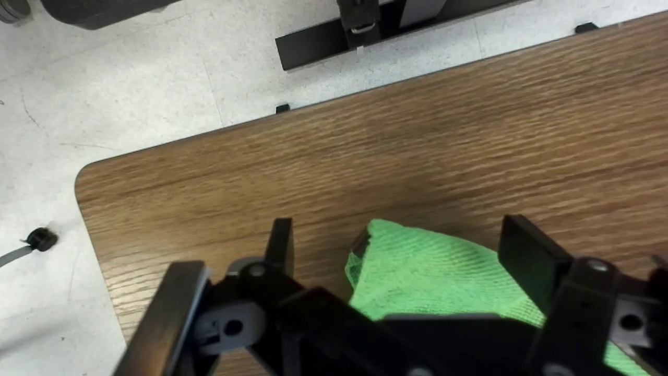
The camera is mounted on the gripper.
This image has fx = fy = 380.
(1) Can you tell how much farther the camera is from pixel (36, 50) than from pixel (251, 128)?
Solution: 30.2 in
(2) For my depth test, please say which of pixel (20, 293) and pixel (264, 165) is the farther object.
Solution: pixel (20, 293)
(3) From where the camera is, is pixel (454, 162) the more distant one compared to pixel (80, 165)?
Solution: no
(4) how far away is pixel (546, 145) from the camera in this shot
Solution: 7.3 in
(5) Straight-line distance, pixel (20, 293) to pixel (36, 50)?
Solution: 27.0 in
